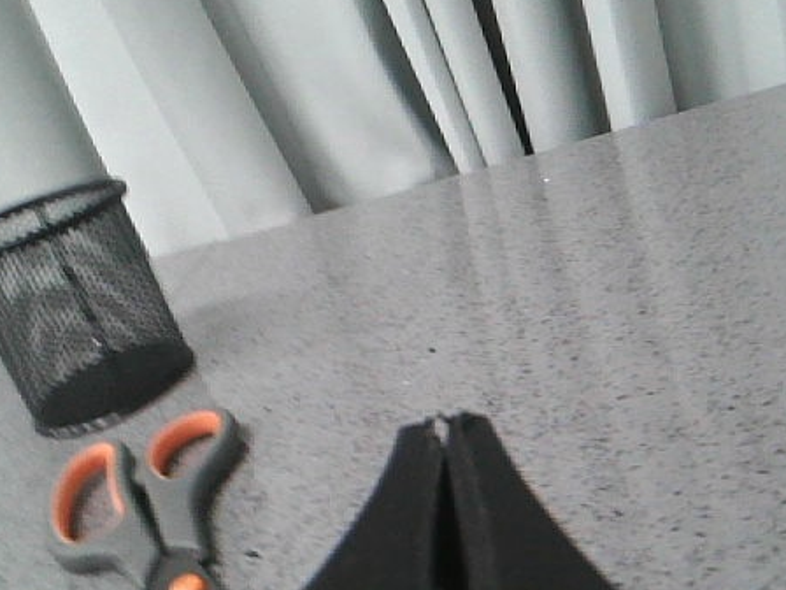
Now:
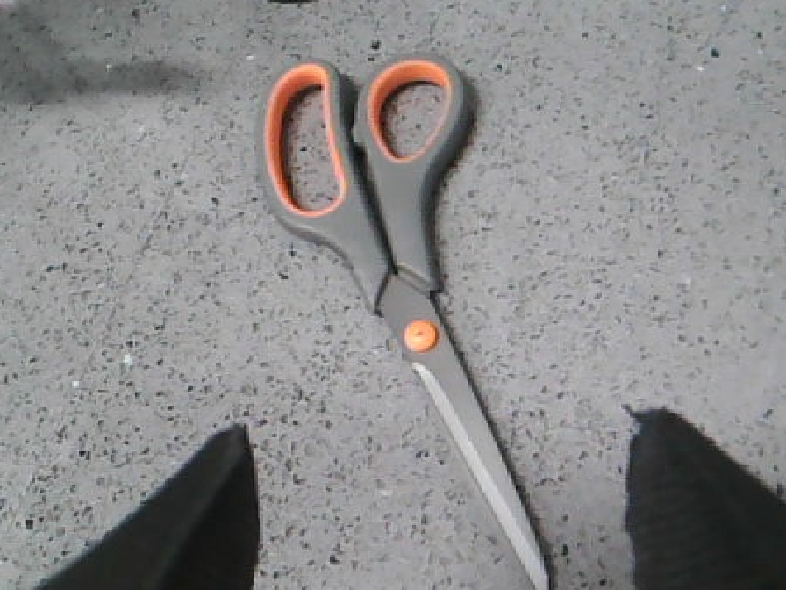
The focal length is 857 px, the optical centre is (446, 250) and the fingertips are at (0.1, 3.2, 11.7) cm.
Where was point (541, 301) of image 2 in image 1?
[307, 536]
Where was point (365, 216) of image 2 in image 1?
[139, 524]
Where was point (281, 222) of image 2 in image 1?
[61, 564]
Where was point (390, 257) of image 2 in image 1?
[161, 544]
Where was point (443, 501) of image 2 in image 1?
out of view
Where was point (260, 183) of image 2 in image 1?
[46, 548]
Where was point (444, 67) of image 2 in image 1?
[216, 411]
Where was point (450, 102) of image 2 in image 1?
[220, 429]
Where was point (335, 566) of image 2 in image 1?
out of view
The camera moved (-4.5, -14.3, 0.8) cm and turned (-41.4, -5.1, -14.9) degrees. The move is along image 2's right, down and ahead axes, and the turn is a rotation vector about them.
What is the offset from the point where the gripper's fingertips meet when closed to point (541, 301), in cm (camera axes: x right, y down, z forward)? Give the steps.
Match in image 1: (307, 536)
Lens distortion: small
Corrected for the turn = (307, 536) rotated by (41.4, 5.1, 14.9) degrees = (397, -144)
Shift in y = -144 − 301 = -445 px
Pixels from centre = -144 − 250 = -394 px
Depth = (focal length × move down − pixels from centre × move ahead) / shift = (857 × (-14.3) − (-394) × 0.8) / (-445) = (-12255.1 − (-315.2)) / (-445) = -11939.9 / (-445) = 26.8 cm
Right of the camera = (x − centre x) × depth / focal length = (541 − 446) × 26.8 / 857 = 3.0 cm
Down from the camera = (y − centre y) × depth / focal length = (301 − 250) × 26.8 / 857 = 1.6 cm
Offset = (right, down, depth) − fingertips = (3.0, 1.6, 26.8) − (0.1, 3.2, 11.7) = (2.9, -1.6, 15.1) cm
If I closed now, would that point be between the fingertips? no
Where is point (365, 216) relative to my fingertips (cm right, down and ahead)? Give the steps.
Match in image 1: (139, 524)
Lens distortion: small
Corrected for the turn = (139, 524) rotated by (41.4, 5.1, 14.9) degrees = (230, -204)
Shift in y = -204 − 216 = -420 px
Pixels from centre = -204 − 250 = -454 px
Depth = (focal length × move down − pixels from centre × move ahead) / shift = (857 × (-14.3) − (-454) × 0.8) / (-420) = (-12255.1 − (-363.2)) / (-420) = -11891.9 / (-420) = 28.3 cm
Right of the camera = (x − centre x) × depth / focal length = (365 − 446) × 28.3 / 857 = -2.7 cm
Down from the camera = (y − centre y) × depth / focal length = (216 − 250) × 28.3 / 857 = -1.1 cm
Offset = (right, down, depth) − fingertips = (-2.7, -1.1, 28.3) − (0.1, 3.2, 11.7) = (-2.8, -4.3, 16.6) cm
If I closed now, would that point be between the fingertips? no
